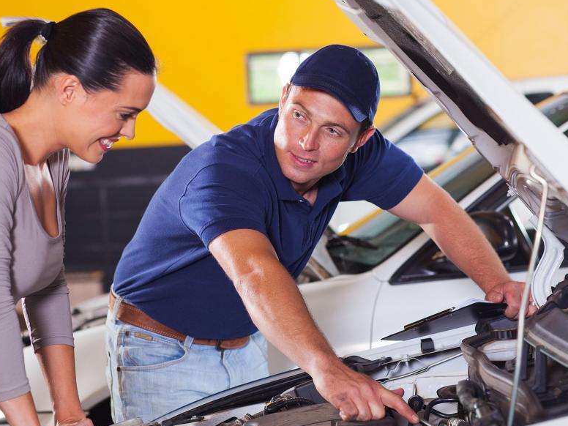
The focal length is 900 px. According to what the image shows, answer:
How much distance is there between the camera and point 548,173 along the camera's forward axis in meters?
1.52

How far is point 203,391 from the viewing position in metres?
2.56

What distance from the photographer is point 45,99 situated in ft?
5.75

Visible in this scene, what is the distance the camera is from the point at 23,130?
1757 millimetres

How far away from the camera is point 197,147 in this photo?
248cm

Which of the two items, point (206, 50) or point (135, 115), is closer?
point (135, 115)

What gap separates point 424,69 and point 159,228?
2.93ft

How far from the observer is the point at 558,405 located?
162 cm

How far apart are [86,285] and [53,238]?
24.5 ft

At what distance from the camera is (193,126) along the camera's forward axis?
321 centimetres

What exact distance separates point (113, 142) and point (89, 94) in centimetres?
14

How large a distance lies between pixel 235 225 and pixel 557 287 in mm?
751

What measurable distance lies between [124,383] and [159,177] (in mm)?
8537

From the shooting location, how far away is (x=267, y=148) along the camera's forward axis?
238cm

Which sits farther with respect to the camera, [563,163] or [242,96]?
[242,96]

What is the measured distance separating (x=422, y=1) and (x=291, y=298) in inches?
29.2

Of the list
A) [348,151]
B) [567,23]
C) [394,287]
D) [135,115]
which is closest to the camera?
[135,115]

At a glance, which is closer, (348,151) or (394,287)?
(348,151)

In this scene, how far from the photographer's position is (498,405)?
5.88ft

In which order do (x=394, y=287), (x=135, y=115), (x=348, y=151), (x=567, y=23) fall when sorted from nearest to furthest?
1. (x=135, y=115)
2. (x=348, y=151)
3. (x=394, y=287)
4. (x=567, y=23)

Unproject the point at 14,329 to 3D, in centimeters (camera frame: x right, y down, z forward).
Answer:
(-48, 21, 159)

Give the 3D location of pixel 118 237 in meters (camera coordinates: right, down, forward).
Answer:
(-1.97, 0.29, 10.70)

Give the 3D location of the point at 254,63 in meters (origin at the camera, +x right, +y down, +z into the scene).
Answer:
(-0.36, -1.84, 11.06)
